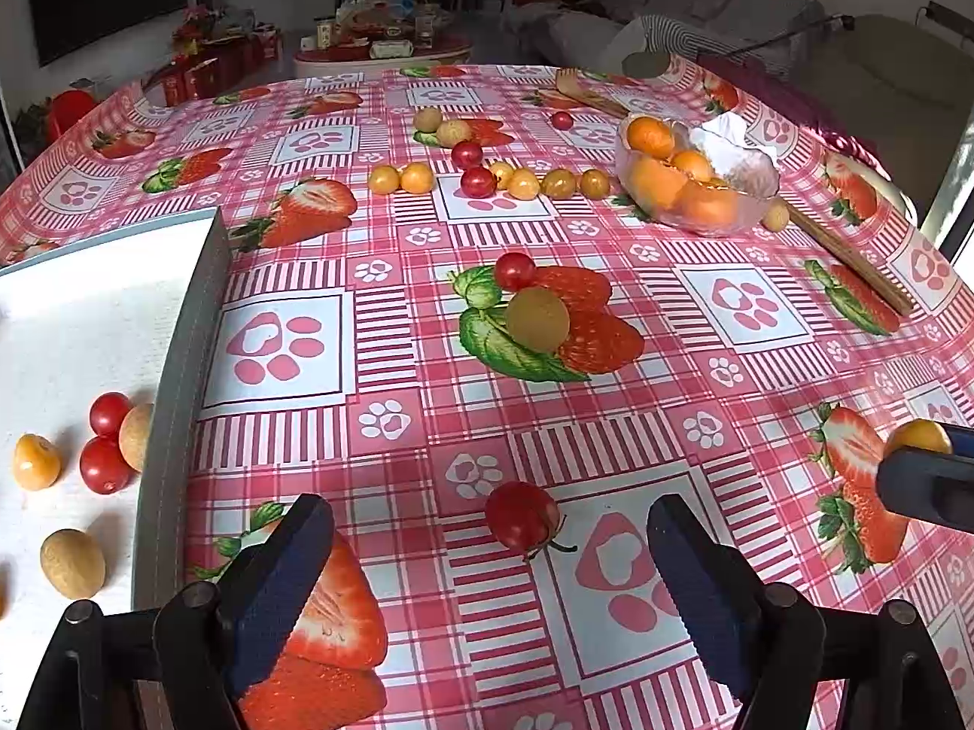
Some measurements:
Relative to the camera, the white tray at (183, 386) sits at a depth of 15.1cm.
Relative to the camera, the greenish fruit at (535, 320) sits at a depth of 18.5cm.
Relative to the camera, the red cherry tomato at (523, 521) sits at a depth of 14.0cm.
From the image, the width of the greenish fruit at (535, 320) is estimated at 2.8cm.
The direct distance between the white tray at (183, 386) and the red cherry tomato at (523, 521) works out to 13.6cm.
